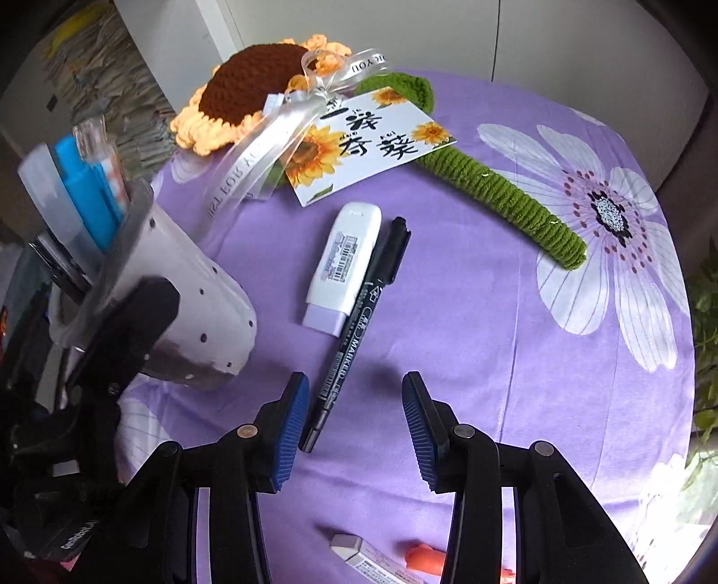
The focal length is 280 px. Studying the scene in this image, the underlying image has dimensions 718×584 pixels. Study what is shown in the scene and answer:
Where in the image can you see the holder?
(180, 288)

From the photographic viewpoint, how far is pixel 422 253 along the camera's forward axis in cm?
15.4

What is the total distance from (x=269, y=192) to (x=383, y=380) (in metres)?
0.141

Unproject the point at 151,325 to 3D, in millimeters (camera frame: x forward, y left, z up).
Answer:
(70, 65, -6)

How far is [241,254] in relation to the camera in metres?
0.171

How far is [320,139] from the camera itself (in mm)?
162

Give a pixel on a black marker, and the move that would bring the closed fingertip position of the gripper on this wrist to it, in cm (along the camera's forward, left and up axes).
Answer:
[359, 328], offset (0.5, 0.0, 2.6)

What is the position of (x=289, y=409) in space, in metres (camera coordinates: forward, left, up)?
(0.091, 0.024, -0.036)

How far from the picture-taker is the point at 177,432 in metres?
0.132

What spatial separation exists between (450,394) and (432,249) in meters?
0.081

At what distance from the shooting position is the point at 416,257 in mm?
154

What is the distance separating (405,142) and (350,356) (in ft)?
0.445

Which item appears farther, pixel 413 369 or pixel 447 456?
pixel 413 369

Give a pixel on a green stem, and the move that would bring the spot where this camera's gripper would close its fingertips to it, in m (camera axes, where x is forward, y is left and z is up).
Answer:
[498, 198], offset (0.013, -0.084, 0.102)

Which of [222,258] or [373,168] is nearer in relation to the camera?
[373,168]

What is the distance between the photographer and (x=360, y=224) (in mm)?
146

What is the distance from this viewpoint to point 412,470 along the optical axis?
0.372 feet

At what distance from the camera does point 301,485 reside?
0.116 meters

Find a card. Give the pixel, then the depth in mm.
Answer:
[368,139], 158 mm

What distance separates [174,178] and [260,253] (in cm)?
18.5

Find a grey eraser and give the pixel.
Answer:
[355,546]

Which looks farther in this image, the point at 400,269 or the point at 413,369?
the point at 400,269
